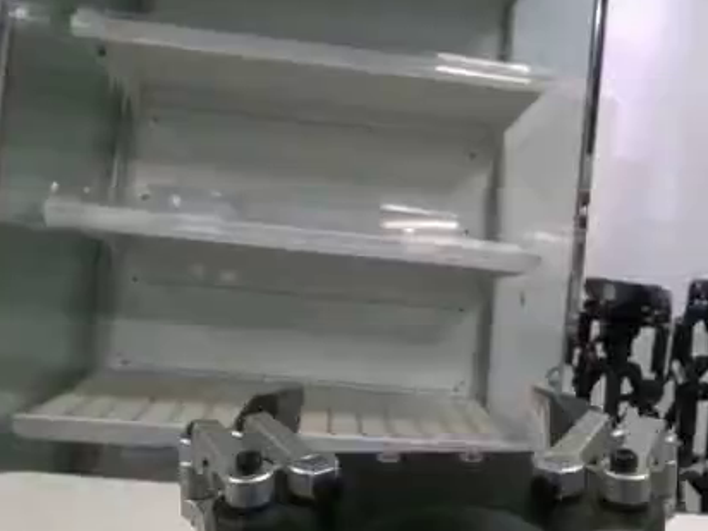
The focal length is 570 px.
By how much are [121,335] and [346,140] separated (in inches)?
28.07

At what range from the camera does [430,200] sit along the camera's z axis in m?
1.426

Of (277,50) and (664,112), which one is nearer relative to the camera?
(277,50)

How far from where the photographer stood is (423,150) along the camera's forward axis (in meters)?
1.426

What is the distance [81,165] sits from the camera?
47.22 inches

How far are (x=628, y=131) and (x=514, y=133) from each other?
54.9 centimetres

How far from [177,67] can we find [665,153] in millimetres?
1390

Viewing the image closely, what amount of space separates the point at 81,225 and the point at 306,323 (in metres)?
0.559

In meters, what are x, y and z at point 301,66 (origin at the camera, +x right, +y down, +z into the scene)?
(-0.097, -0.376, 1.075)

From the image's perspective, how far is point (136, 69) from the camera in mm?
1235

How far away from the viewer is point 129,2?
1345 millimetres

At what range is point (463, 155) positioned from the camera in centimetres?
143.2

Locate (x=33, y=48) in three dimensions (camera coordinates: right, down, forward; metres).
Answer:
(-0.534, -0.362, 0.968)

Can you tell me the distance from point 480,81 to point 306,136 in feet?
1.615

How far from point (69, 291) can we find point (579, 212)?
101.9 centimetres

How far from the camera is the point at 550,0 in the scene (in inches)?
45.41

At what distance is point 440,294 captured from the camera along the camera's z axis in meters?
1.397

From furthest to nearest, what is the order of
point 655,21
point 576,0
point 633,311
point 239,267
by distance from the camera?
point 655,21
point 239,267
point 633,311
point 576,0

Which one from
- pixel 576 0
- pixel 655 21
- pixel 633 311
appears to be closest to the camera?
pixel 576 0

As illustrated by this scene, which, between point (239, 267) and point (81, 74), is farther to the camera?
point (239, 267)

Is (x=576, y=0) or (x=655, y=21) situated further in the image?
(x=655, y=21)

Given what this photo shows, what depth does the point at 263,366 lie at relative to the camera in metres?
1.379

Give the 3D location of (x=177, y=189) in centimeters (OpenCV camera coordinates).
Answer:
(-42.2, -18.2, 139.0)
